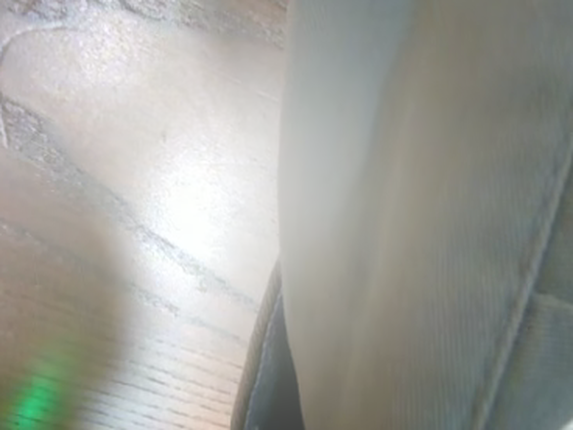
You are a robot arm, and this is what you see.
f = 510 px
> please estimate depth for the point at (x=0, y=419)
17.6 cm
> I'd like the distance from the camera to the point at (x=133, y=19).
10.0 cm
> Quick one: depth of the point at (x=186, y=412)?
17.8 cm
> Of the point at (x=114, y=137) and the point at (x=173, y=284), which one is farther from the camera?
the point at (x=173, y=284)
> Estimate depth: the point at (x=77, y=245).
13.2 cm
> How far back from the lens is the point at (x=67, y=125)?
11.3 cm
